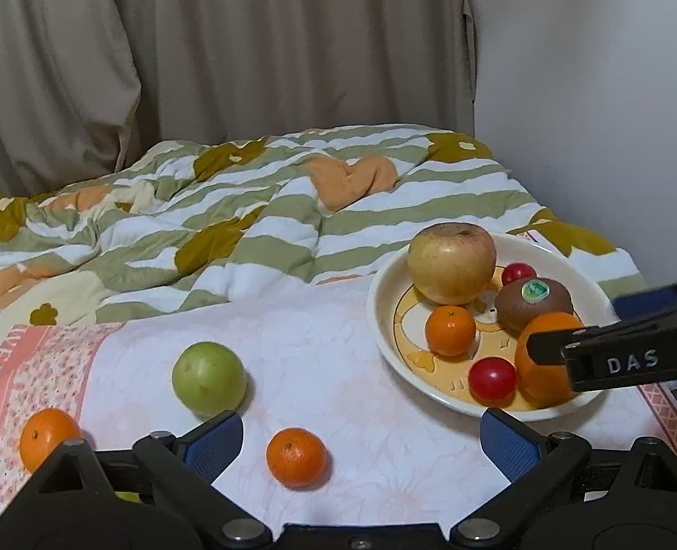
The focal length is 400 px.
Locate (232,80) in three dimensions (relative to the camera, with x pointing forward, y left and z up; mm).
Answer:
(1233, 368, 676)

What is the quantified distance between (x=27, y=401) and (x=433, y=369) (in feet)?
1.228

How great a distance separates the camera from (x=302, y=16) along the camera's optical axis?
110.4cm

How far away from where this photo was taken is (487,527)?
0.056 meters

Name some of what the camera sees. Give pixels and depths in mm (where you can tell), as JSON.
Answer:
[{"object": "striped flowered quilt", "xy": [255, 219]}, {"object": "green fruit", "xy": [209, 386], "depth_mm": 248}]

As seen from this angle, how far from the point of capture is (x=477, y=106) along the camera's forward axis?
124.4 centimetres

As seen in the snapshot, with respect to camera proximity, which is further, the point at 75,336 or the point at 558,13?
the point at 558,13

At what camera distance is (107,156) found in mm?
1199

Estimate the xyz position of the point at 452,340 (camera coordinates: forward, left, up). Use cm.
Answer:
(27.1, -8.0, -4.6)

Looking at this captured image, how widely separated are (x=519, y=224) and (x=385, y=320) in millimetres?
548

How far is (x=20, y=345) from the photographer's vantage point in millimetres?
357

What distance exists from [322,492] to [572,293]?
0.265 m

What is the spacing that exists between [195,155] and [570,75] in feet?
3.487

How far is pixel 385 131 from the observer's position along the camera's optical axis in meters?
1.193

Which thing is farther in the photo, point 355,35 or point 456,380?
point 355,35

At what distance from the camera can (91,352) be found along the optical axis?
32.8cm

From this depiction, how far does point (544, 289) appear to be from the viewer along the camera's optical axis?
273mm

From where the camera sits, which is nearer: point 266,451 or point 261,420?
point 266,451
